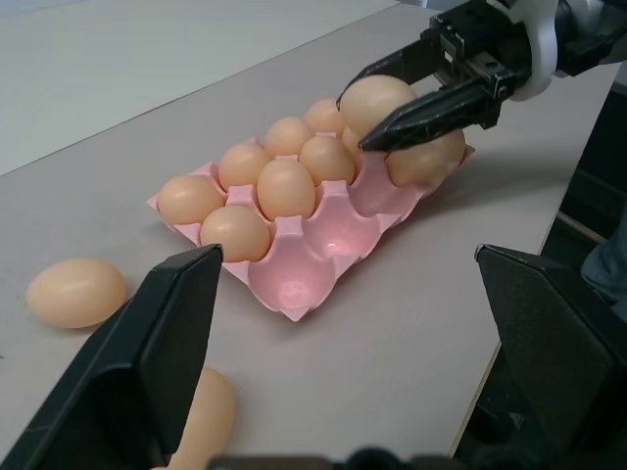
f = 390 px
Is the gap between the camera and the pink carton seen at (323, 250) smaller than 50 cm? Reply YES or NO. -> YES
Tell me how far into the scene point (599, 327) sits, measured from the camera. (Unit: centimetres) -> 6.4 cm
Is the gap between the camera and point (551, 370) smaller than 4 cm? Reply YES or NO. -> NO
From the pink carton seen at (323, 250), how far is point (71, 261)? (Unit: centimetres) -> 14.6 cm
